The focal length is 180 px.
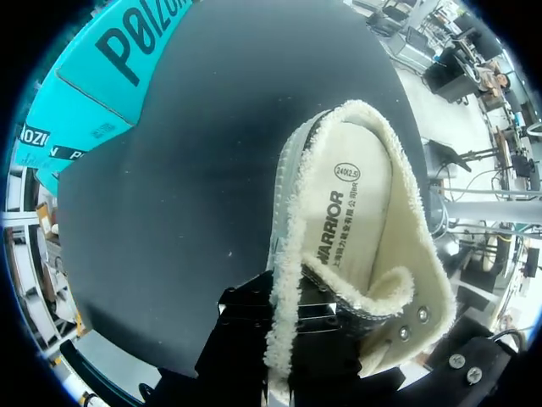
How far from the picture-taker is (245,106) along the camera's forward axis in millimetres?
169

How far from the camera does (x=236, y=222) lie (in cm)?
16.8

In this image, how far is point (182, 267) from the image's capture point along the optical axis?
164mm

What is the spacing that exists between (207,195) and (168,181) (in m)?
0.05

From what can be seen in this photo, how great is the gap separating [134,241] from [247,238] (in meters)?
0.14

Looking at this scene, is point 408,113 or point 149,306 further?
point 408,113

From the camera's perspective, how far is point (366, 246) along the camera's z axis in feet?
0.38

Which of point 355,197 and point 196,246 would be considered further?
point 196,246

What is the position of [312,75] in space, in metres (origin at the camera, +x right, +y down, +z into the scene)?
(0.044, -0.165, 0.174)

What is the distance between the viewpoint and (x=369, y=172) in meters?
0.11

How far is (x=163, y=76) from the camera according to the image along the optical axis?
0.526 ft

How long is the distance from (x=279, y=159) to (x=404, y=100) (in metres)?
0.23

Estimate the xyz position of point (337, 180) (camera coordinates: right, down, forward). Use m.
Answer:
(0.041, -0.019, 0.114)

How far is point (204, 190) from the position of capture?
166 mm

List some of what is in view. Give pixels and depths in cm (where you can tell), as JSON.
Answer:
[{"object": "cream insole", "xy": [351, 213], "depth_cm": 11.6}, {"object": "shoe", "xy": [406, 255]}]

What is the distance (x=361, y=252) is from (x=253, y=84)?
203mm

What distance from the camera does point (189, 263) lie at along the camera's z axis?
0.17 metres

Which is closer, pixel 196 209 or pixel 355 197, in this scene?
pixel 355 197
